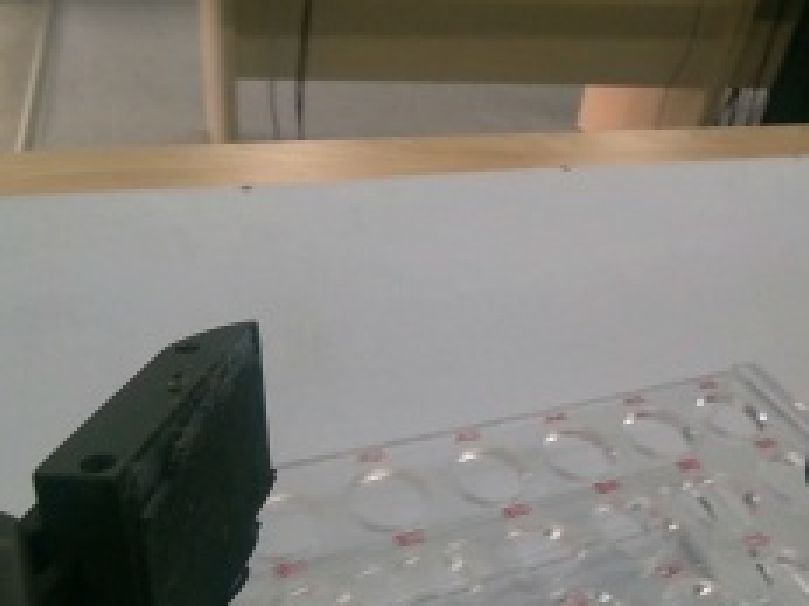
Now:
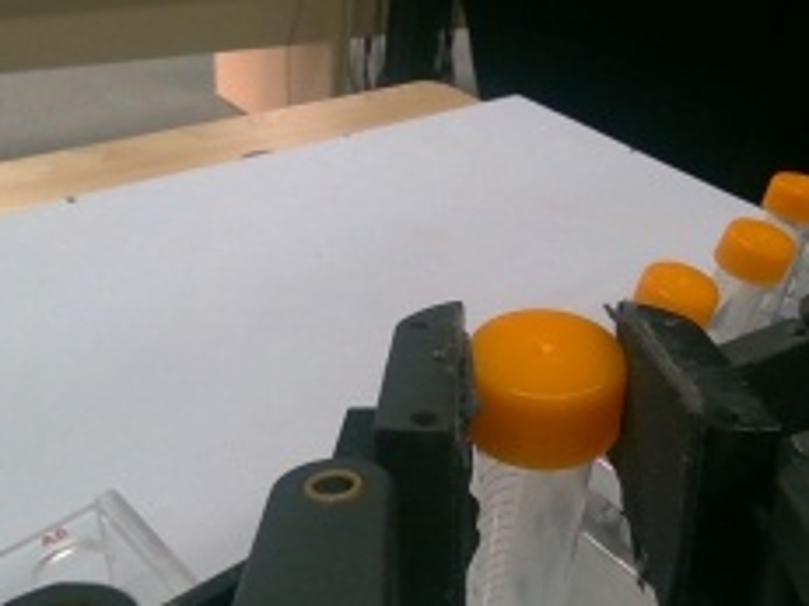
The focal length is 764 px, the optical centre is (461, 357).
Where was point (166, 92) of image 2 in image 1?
[533, 119]
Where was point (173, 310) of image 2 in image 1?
[660, 270]
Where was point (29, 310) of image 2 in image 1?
[545, 244]
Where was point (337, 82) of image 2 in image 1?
[704, 128]
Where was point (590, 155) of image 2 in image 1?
out of view
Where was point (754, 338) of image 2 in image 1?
out of view
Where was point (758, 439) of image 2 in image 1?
on the gripper
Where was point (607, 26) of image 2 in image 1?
out of view
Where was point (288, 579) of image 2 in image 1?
on the gripper
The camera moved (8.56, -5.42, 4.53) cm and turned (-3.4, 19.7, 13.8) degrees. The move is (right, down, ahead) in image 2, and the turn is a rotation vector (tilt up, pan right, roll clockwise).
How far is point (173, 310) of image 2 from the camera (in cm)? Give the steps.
In image 1: (660, 270)
Lens distortion: small
With the camera's turn undone = (660, 270) rotated by (3.4, -19.7, -13.8) degrees = (364, 213)
Disparity in x = 364 - 173 = 191 px
Pixels from centre = 364 - 461 = -97 px
Depth = (focal length · move right - pixels from centre · move ahead) / disparity = (764 · 8.56 - (-97) · 4.53) / 191 = (6539.84 - (-439.41)) / 191 = 6979.25 / 191 = 36.5 cm
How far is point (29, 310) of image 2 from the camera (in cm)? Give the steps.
In image 1: (545, 244)
Lens distortion: small
With the camera's turn undone = (545, 244) rotated by (3.4, -19.7, -13.8) degrees = (244, 208)
Disparity in x = 244 - 29 = 215 px
Pixels from centre = 244 - 461 = -217 px
Depth = (focal length · move right - pixels from centre · move ahead) / disparity = (764 · 8.56 - (-217) · 4.53) / 215 = (6539.84 - (-983.01)) / 215 = 7522.85 / 215 = 35.0 cm
